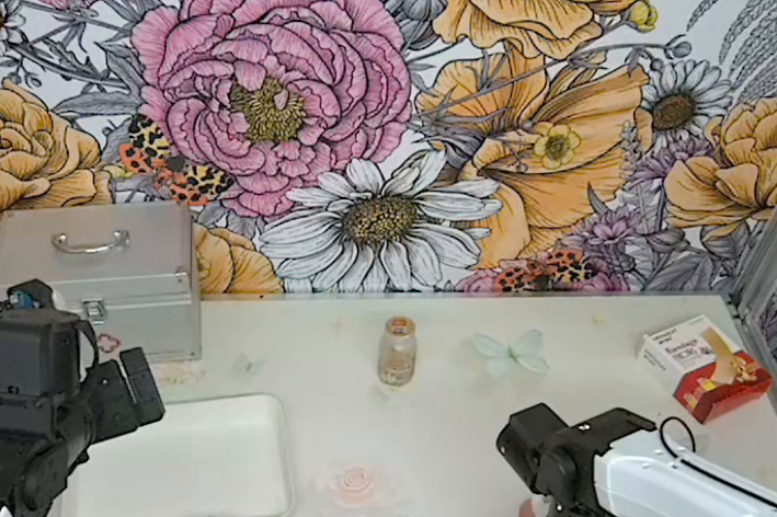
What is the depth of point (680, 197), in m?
1.144
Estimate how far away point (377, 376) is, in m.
1.146
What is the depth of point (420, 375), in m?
1.148
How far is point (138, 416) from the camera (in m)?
0.717
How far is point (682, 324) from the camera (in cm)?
115.0
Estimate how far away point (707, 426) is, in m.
1.092
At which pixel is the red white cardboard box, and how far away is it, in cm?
(704, 371), 109.7 cm
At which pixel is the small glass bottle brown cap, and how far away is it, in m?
(397, 354), 1.130 m
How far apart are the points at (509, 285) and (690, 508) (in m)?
0.736
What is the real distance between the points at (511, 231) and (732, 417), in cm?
38.8
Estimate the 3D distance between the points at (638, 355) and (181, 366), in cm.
63.7
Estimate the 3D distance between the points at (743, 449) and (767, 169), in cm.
37.5
